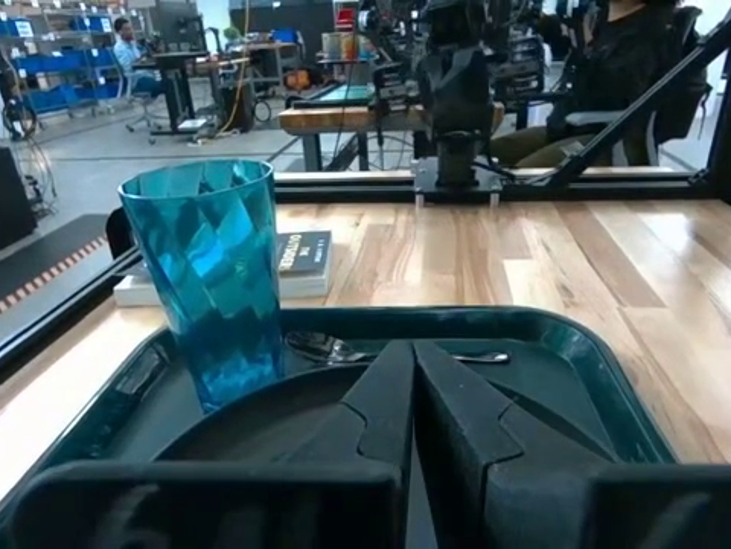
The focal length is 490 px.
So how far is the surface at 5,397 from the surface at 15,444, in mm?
62 millimeters
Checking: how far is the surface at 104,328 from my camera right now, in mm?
448 millimeters
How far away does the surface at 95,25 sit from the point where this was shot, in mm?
5169 millimeters
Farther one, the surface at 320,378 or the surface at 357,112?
The surface at 357,112
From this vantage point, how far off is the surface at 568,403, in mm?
326 millimeters
